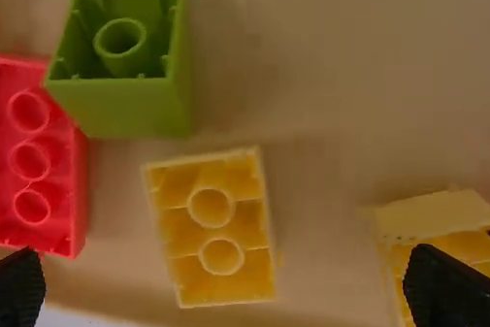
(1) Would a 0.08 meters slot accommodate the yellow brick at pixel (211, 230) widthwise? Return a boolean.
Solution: True
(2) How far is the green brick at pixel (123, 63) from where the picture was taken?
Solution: Estimated at 9.8 centimeters.
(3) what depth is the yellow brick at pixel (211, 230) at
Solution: I'd say 11.3 centimeters.
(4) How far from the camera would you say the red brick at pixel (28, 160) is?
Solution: Looks like 12.6 centimeters.
